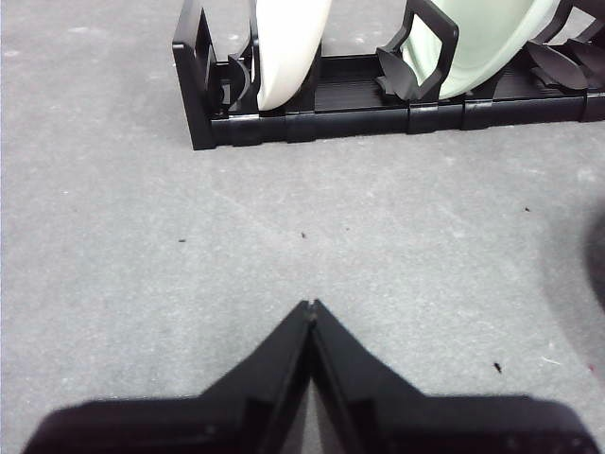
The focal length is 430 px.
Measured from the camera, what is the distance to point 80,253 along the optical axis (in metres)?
0.25

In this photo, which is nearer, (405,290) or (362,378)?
(362,378)

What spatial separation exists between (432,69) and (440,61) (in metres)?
0.04

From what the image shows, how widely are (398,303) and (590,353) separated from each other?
91 millimetres

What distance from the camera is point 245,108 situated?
32.0 centimetres

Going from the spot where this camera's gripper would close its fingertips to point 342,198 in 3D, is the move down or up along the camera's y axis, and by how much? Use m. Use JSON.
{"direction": "up", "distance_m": 0.049}

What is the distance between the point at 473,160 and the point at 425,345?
0.550ft

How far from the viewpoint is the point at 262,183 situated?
0.30 metres

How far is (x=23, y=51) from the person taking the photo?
0.46 metres

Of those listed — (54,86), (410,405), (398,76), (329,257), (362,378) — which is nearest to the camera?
(410,405)

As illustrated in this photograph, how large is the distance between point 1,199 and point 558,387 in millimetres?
339

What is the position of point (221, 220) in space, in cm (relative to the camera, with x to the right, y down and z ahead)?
(-5.5, -0.4, 27.0)

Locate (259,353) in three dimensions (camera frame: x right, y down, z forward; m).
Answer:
(-0.011, 0.028, 0.095)

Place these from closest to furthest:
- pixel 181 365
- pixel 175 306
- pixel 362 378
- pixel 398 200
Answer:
pixel 362 378 < pixel 181 365 < pixel 175 306 < pixel 398 200

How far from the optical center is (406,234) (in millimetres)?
262

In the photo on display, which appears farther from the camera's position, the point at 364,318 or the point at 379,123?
the point at 379,123

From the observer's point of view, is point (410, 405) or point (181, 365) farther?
point (181, 365)

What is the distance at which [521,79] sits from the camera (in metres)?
0.41

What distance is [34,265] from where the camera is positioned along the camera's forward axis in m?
0.24

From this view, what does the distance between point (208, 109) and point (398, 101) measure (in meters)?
0.16

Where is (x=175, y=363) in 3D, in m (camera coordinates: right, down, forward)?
(-0.062, 0.063, 0.200)

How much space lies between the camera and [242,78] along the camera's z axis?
35.5cm

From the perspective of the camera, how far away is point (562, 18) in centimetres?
39.8

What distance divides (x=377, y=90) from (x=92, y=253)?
27.5 centimetres

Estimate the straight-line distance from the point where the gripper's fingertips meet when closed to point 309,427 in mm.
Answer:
79

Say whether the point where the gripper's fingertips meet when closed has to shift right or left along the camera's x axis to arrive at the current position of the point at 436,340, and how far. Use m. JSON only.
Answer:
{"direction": "right", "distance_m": 0.061}

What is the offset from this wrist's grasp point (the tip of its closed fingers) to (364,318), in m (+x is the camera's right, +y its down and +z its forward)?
(0.027, 0.016, 0.095)
